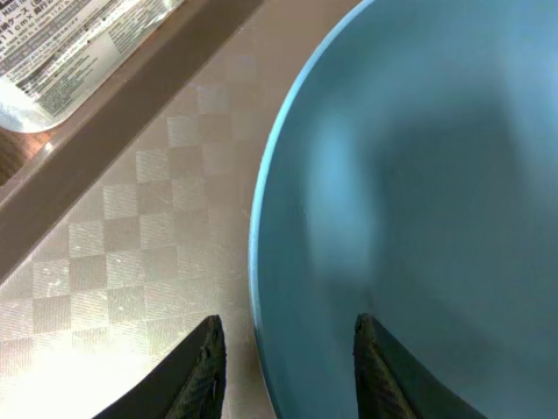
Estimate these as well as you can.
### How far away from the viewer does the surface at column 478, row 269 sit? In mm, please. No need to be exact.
144

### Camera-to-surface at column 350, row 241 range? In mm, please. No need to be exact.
134

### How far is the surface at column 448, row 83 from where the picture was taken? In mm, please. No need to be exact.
143

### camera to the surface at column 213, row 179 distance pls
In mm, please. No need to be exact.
146

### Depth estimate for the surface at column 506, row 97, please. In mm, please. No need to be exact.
150

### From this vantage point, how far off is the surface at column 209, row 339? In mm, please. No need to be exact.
80

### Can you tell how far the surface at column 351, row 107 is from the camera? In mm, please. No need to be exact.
127

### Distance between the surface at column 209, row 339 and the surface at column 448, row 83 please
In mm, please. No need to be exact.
126

